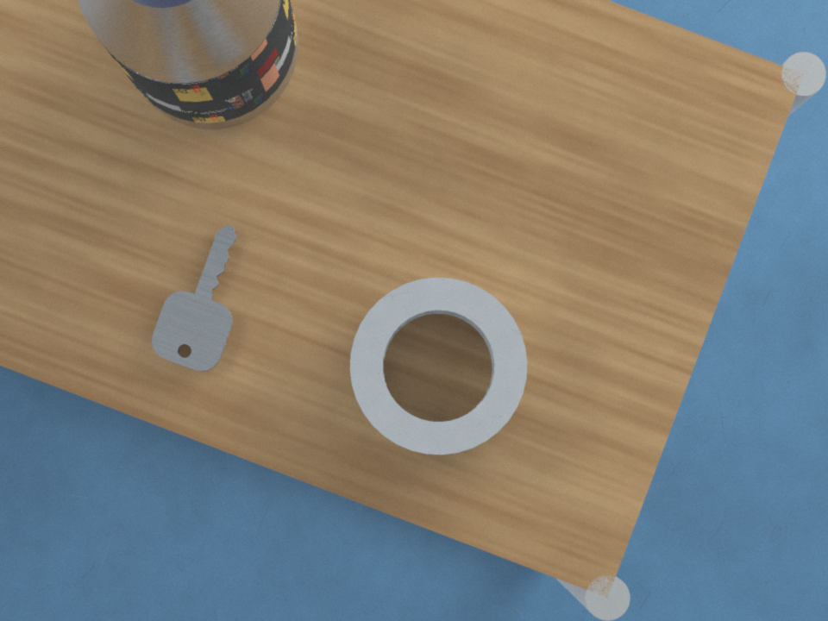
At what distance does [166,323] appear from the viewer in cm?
66.4

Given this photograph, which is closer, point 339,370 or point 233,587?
point 339,370

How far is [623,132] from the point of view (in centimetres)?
67.1

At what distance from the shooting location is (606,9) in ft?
2.21

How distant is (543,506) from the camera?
0.67m

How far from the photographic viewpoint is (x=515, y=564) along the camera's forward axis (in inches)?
39.00

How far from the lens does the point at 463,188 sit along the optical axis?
0.67 m

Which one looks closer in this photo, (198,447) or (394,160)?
(394,160)

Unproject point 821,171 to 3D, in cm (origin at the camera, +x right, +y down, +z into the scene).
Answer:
(18.0, -6.1, 100.0)

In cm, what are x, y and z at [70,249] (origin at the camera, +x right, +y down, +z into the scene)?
(-10.1, -1.8, 66.9)

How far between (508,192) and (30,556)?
0.40 m

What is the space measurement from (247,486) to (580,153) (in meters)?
0.36

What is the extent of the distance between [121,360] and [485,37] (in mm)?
144

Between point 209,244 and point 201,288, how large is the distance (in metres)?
0.01

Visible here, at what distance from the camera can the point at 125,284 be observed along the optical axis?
66.9 centimetres

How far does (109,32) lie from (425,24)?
137mm

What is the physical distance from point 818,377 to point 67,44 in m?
0.44

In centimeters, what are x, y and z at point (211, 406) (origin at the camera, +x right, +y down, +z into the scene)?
(-5.9, 2.8, 66.7)

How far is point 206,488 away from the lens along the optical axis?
0.99 meters

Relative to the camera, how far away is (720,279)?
2.194 feet

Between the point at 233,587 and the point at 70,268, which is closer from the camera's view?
the point at 70,268
